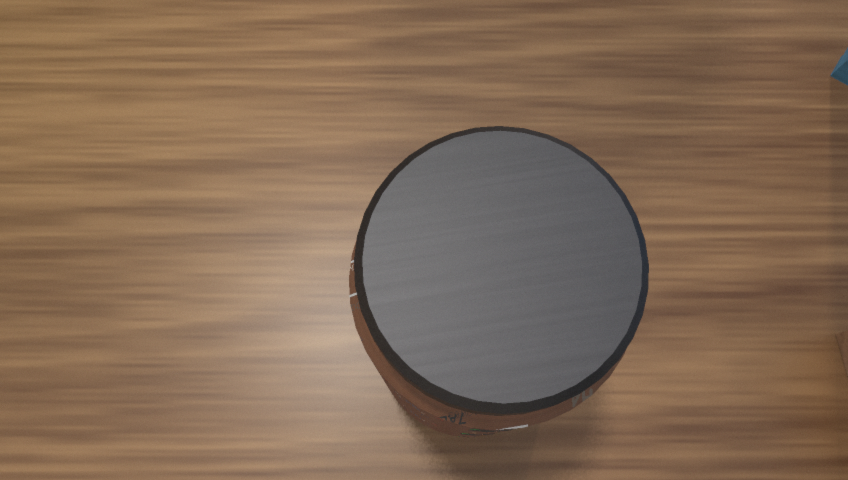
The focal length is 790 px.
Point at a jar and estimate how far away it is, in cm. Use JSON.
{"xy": [497, 280], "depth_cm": 16.6}
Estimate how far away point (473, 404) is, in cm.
16.1
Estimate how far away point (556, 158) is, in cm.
17.3
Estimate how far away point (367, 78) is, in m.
0.337
